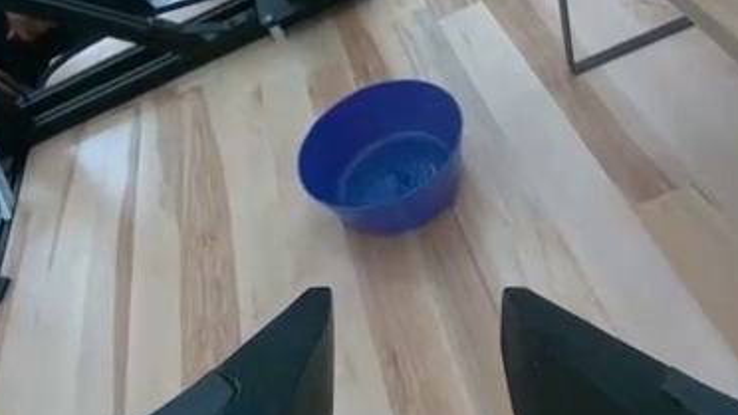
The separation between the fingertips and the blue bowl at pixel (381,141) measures 39.2cm.
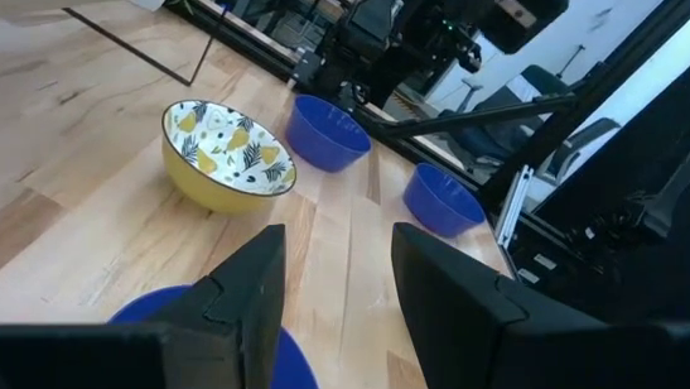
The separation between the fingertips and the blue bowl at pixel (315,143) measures 39.6cm.
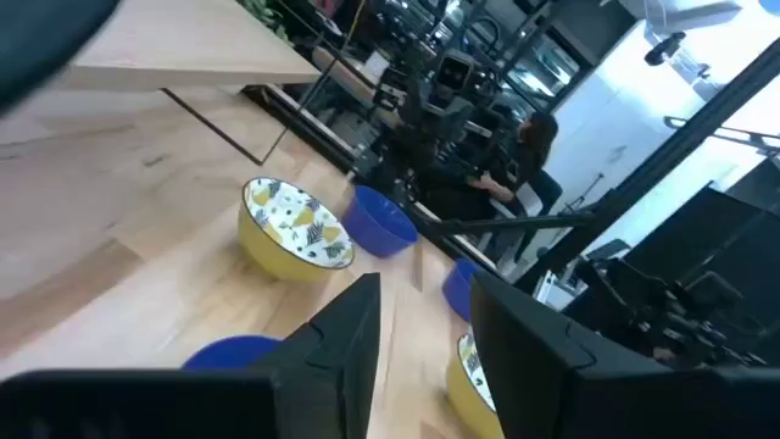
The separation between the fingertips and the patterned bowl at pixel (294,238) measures 32.6cm.
